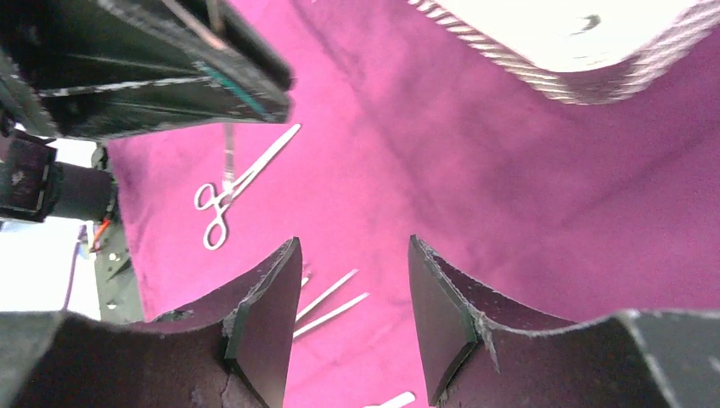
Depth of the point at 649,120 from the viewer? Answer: 16.9 cm.
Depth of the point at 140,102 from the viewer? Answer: 13.2 cm.
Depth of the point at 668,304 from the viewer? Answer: 15.4 cm.
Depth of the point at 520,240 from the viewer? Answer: 19.1 cm.
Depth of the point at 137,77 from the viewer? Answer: 11.7 cm.
